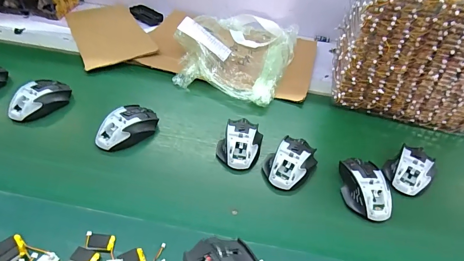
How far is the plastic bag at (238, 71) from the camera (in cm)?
78.1
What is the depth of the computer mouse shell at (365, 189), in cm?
50.4
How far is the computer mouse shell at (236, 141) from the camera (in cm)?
55.8
